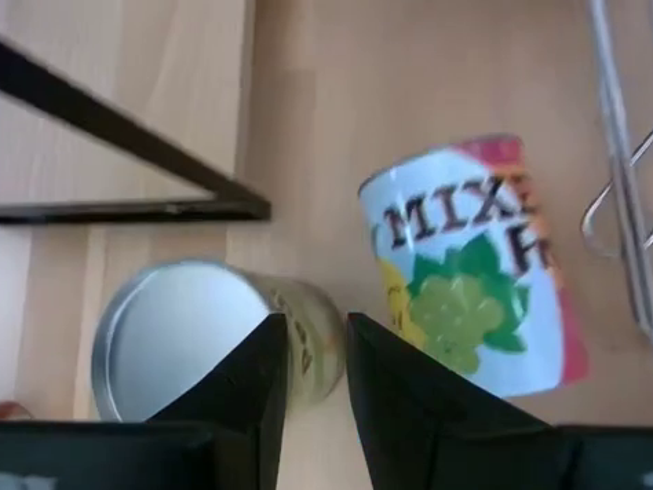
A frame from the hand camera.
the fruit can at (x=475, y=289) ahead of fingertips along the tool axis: 3.5 centimeters.
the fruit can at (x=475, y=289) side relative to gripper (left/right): Right.
